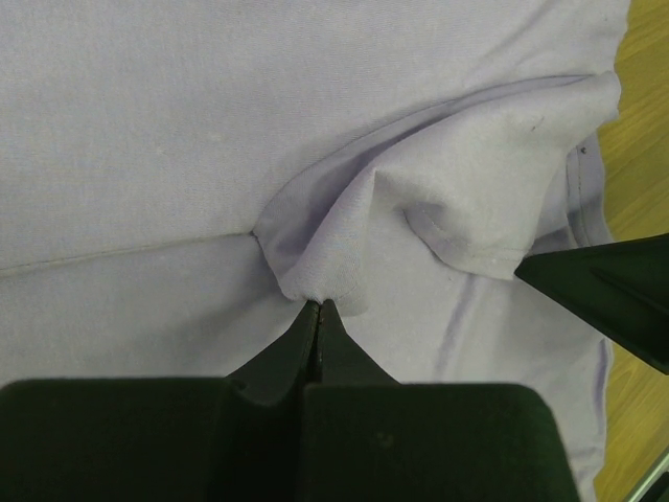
camera to the surface at (225, 252) distance pls
Give it in meters. Return JSON.
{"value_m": 0.16}

Is the surface at (384, 69) further back in the scene than the surface at (561, 64)? Return JSON.
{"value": false}

How far apart, point to point, are the surface at (384, 69) and the surface at (609, 185)? Give it in meters. Return JSON.
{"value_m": 0.19}

Please tell me the depth of the surface at (609, 185) as seen from the camera. Give it in meters. Return JSON.
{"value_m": 0.27}

What depth would a depth sensor at the camera report for the surface at (469, 143)? Give it in meters. Return JSON.
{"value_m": 0.17}

What depth does the camera see the surface at (566, 92) at? Give it in meters. Return JSON.
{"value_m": 0.20}

Judging from the image, how far is the surface at (530, 278) from the surface at (225, 252)? Give it in meters. Return JSON.
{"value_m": 0.16}

From where this photo was taken, how far away is the surface at (530, 278)? Give it in meters. Return JSON.
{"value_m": 0.22}

